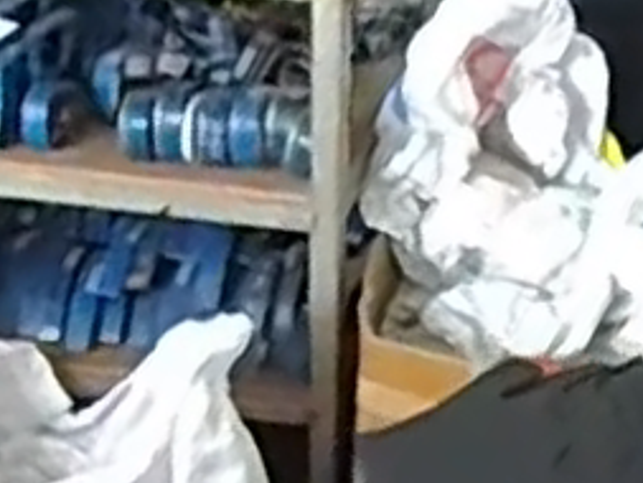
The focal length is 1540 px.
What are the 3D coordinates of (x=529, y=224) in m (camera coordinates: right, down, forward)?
(0.257, -0.021, 1.880)

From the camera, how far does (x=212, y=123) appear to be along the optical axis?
1884 millimetres

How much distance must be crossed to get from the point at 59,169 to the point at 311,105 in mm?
367

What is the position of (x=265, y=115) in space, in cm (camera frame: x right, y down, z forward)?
(-6.6, -15.1, 188.7)

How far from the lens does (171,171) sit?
6.243 ft

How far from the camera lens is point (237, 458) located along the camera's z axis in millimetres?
1743

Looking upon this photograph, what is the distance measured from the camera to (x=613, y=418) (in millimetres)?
822

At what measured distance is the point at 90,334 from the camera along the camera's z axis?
82.97 inches

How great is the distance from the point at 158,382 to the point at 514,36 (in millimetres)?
603

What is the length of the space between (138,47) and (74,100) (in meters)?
0.175

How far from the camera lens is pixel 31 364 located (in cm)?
199.1

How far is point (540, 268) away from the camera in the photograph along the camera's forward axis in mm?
1881

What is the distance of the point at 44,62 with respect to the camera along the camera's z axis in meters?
2.025

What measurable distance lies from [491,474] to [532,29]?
3.793 feet

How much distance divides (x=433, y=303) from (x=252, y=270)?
0.827ft

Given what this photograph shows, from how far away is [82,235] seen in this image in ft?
7.454

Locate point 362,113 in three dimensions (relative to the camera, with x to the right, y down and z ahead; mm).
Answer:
(56, -172, 2081)
